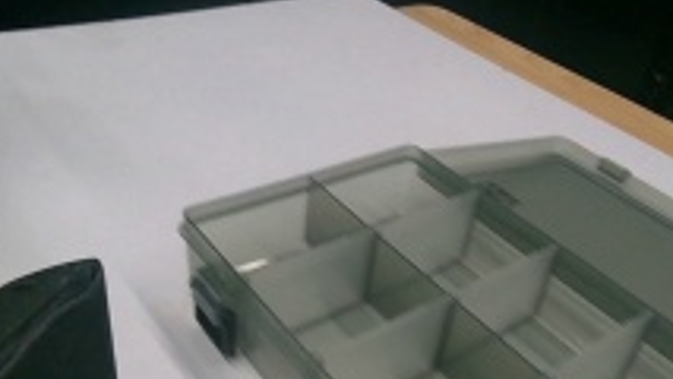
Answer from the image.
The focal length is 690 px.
The camera sees pixel x=576, y=67 at a depth of 1.651 m.
Judging by eye, pixel x=282, y=292 is 0.272 m from the camera.
In the comparison between pixel x=671, y=247 and pixel x=586, y=93, the closer to the camera is pixel x=671, y=247.
